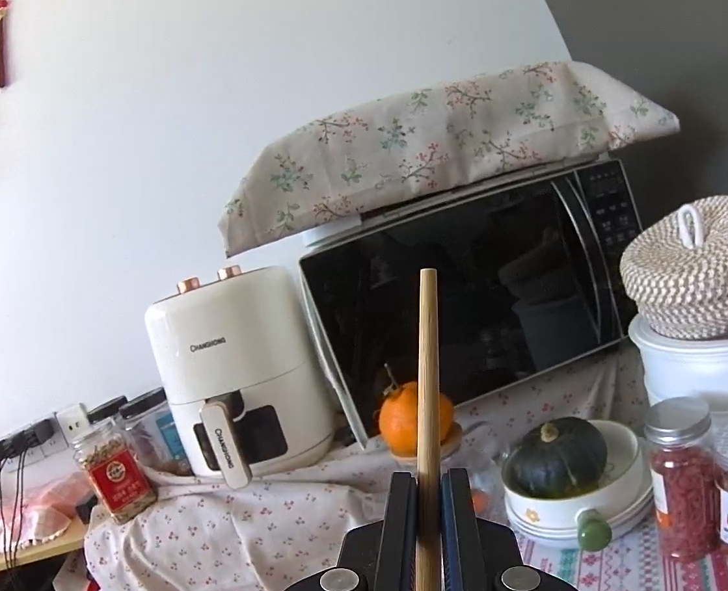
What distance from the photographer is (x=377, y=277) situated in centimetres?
57.2

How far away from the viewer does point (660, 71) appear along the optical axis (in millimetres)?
611

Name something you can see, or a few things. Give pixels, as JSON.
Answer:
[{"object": "long wooden stick", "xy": [427, 385]}]

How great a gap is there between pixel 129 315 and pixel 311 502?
589 millimetres

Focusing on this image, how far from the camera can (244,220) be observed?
50.9 centimetres

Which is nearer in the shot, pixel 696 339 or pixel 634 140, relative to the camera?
pixel 696 339

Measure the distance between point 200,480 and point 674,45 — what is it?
39.10 inches

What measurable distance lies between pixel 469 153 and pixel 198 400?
48.6cm

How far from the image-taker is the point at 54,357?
0.92 metres

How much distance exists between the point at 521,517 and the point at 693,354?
0.24 m

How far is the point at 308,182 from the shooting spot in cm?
53.4

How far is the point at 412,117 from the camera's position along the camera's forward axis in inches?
21.51

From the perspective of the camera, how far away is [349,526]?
57.9 centimetres

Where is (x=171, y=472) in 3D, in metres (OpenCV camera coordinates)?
(-0.323, 0.276, 0.694)

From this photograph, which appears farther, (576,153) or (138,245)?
(138,245)

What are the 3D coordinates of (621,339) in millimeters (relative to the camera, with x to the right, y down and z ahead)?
(379, 59, 627)

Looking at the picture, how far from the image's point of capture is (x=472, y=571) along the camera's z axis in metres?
0.08

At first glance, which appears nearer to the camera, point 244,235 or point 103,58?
point 244,235
